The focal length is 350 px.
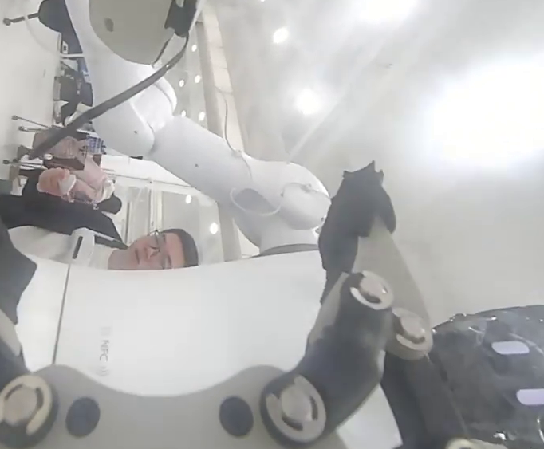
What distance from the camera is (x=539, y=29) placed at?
3.633 m

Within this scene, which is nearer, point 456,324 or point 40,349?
point 40,349

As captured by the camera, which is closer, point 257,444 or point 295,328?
point 257,444

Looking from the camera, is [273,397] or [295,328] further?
[295,328]

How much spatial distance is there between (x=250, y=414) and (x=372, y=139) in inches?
199.10

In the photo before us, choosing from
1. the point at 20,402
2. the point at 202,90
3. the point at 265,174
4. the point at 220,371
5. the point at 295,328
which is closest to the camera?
the point at 20,402

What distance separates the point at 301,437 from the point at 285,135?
5.944m

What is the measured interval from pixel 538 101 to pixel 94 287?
4292 millimetres

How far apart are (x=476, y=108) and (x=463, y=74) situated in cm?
37.7

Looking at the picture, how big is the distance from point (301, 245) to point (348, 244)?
16.94 inches

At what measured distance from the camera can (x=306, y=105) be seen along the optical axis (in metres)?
5.492

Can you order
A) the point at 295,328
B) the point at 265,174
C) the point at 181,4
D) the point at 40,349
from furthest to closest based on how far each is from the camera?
the point at 265,174 → the point at 295,328 → the point at 40,349 → the point at 181,4

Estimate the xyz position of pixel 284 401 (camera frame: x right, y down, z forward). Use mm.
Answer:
(0, 27, 65)

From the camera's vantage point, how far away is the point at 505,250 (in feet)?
13.200

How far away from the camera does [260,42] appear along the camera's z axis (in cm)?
609.2

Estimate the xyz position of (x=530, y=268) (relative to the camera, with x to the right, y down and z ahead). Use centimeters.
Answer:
(206.0, 28.1, 391.9)

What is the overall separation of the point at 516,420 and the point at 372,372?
0.561m

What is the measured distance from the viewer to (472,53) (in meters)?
3.997

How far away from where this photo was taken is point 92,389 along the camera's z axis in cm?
6.1

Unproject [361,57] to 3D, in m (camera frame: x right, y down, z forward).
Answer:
(1.097, -2.199, 4.816)

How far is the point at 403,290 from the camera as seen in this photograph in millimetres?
99

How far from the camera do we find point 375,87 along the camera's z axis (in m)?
4.739

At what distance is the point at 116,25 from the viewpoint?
123mm
